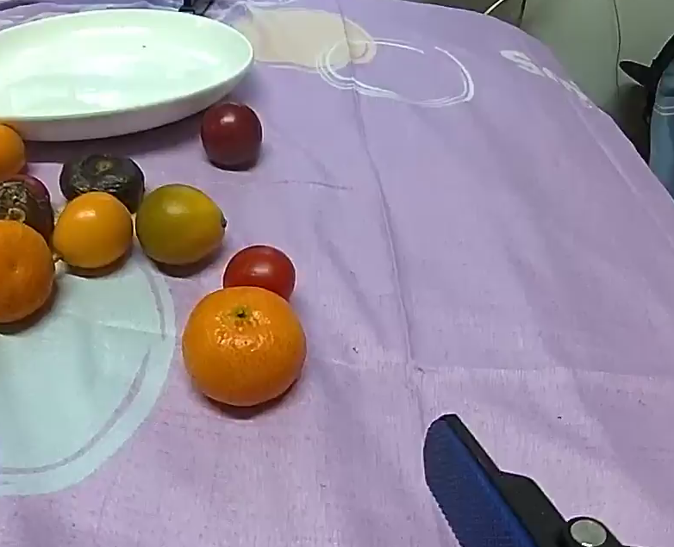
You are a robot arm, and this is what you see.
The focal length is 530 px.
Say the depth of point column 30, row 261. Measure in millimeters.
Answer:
Looks like 192mm.
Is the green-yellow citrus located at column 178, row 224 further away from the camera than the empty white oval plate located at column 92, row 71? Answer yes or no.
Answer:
no
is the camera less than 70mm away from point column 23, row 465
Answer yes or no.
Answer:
no
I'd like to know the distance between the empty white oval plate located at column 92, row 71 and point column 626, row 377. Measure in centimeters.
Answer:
Somewhere around 44.3cm.
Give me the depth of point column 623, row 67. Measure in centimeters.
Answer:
I'd estimate 109.2cm.
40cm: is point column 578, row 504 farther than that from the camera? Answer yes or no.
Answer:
no
